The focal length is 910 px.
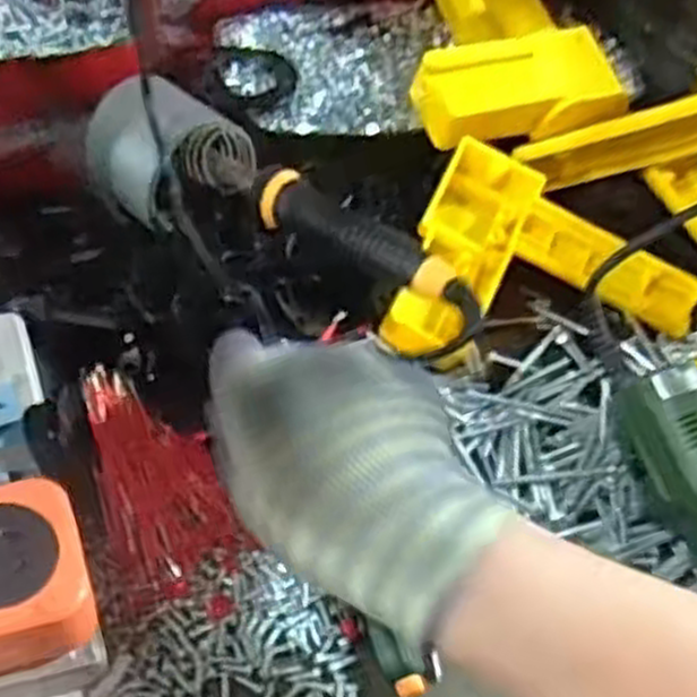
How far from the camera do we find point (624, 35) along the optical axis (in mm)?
588

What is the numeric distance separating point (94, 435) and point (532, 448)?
0.655ft

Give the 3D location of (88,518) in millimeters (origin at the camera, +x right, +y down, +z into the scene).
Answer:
(-105, 68, 350)

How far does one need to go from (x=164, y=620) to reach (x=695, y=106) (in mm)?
358

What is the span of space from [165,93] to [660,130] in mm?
252

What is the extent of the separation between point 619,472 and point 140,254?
0.849 ft

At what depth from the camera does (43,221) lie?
50.2 centimetres

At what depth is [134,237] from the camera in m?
0.492

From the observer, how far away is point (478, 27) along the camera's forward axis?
21.53 inches

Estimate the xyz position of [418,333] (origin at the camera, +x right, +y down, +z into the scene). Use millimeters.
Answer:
(32, -5, 450)

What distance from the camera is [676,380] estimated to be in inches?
16.43

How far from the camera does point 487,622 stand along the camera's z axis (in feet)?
0.925

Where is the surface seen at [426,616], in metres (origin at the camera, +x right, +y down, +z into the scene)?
(0.025, 0.087, 0.288)

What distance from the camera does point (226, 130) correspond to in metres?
0.454

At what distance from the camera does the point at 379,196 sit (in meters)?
0.500

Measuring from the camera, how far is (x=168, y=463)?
1.228 ft

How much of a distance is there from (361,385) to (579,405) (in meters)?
0.167
